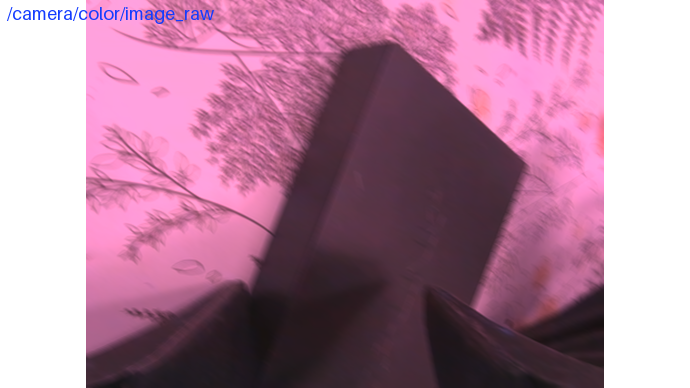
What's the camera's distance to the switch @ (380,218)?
Looks like 5.9 inches.
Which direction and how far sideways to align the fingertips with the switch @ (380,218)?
Probably 0.6 inches right.
